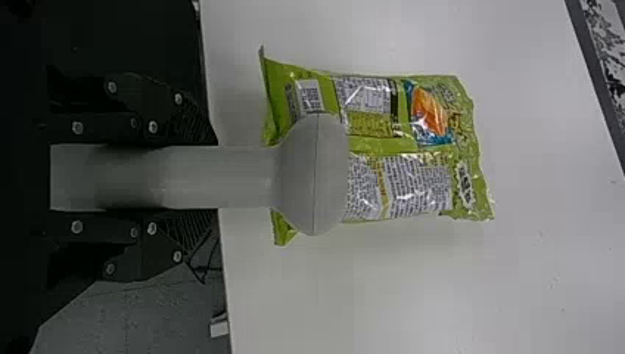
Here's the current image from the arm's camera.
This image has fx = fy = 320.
The extra depth of the surface at (557, 219) over the surface at (335, 96) is 13.5cm.
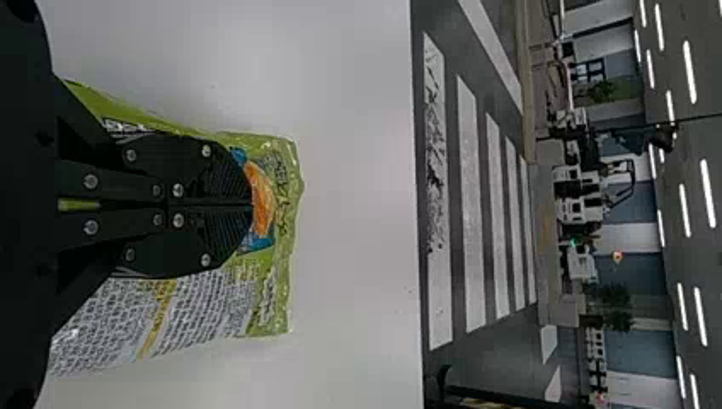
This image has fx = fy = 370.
The extra depth of the surface at (486, 270) over the surface at (341, 207) is 309.4cm.
